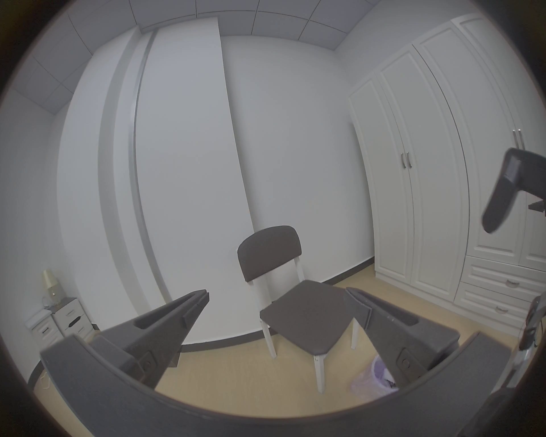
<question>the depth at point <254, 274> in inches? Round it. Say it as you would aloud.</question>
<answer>twenty-five inches</answer>
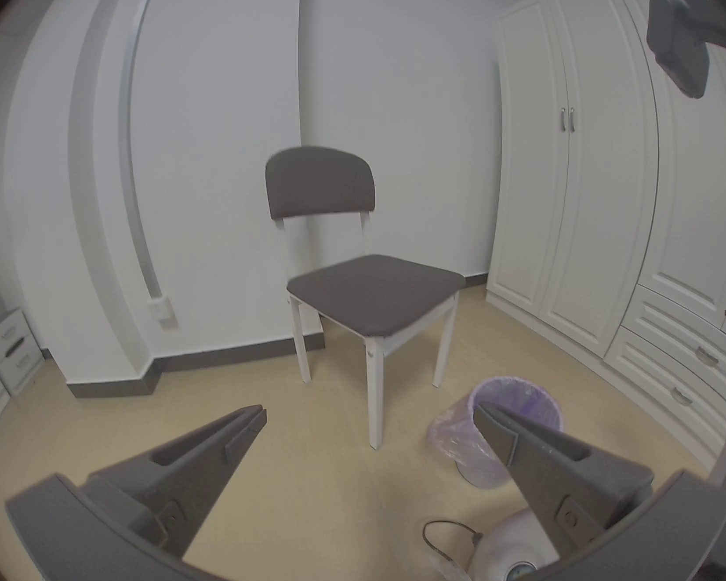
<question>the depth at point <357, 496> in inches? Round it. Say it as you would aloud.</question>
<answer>eighteen inches</answer>
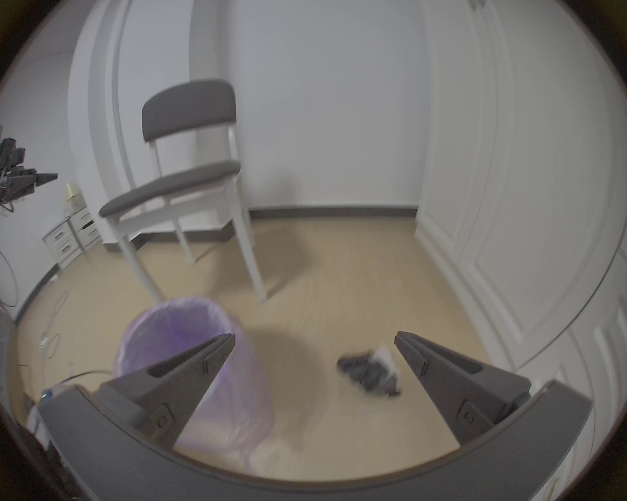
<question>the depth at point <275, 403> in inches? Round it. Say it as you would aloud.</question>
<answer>twelve inches</answer>
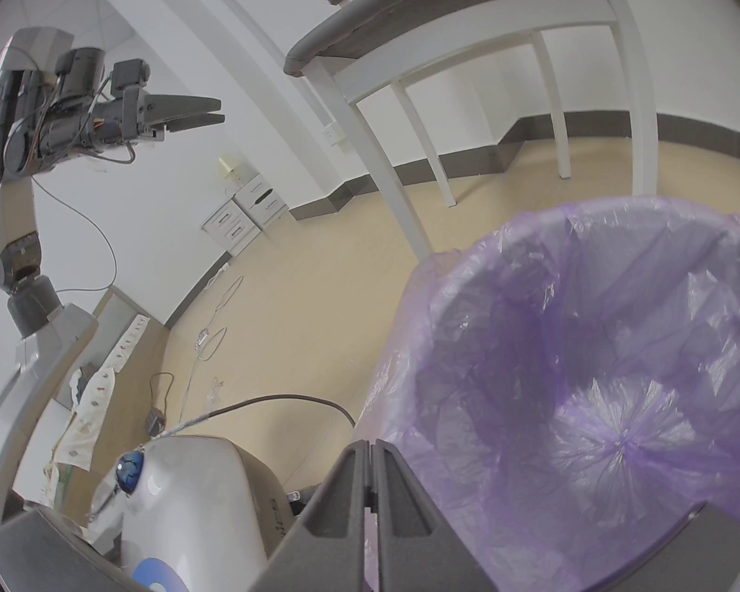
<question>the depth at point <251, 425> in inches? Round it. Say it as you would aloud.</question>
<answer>nineteen inches</answer>
